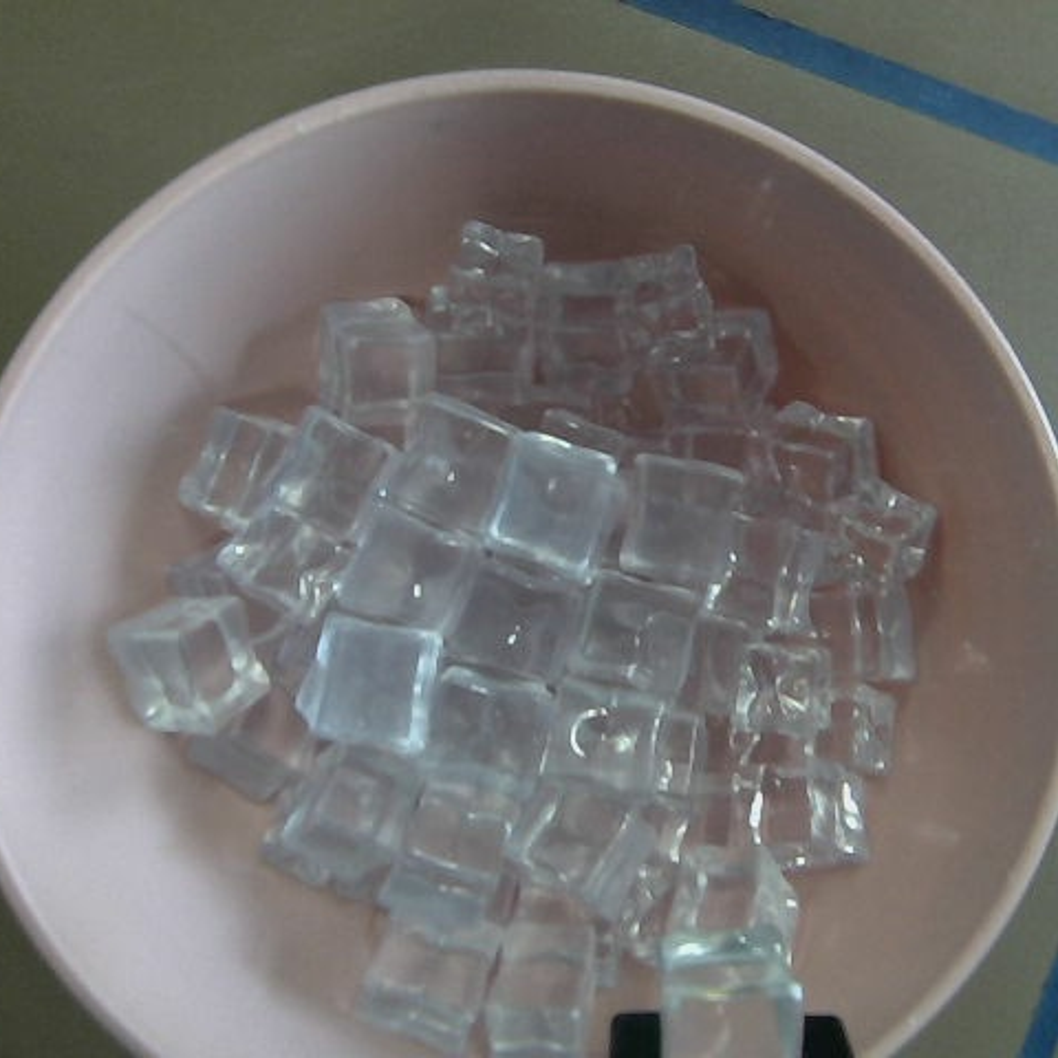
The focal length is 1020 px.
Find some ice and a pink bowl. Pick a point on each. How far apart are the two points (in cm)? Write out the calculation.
Ice: at (184, 655), depth ≈ 20.8 cm
Pink bowl: at (120, 849), depth ≈ 20.6 cm
Gap in the image plane ≈ 4.1 cm
Depth gap = 20.8 − 20.6 = 0.2 cm
Straight-line distance = √(gap in the image plane² + depth gap²) = √(4.1² + 0.2²) = 4.1 cm
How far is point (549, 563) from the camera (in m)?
0.213
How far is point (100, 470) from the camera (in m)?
0.200
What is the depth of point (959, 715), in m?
0.219
